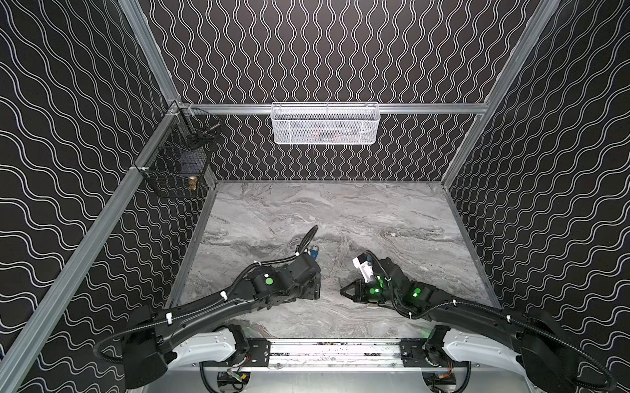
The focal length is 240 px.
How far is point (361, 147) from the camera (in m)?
1.113
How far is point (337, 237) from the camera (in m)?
1.025
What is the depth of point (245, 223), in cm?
107.6
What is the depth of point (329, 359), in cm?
75.1
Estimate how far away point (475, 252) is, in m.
1.040
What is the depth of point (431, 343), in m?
0.666
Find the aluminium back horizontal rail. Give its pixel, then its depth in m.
(478, 107), 0.936 m
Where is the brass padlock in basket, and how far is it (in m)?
(192, 179), 0.823 m
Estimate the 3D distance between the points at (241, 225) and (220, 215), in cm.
11.9
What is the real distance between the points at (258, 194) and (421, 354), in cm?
90.1
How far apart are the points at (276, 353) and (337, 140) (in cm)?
75.5
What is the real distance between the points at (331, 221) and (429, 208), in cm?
45.7
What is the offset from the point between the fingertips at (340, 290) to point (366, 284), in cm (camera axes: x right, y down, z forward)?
7.0, -4.1, -7.0
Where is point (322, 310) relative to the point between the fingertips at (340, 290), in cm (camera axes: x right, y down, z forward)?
-5.5, 8.9, 5.9
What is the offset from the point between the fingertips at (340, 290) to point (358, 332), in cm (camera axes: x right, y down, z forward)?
6.0, 14.2, 1.2
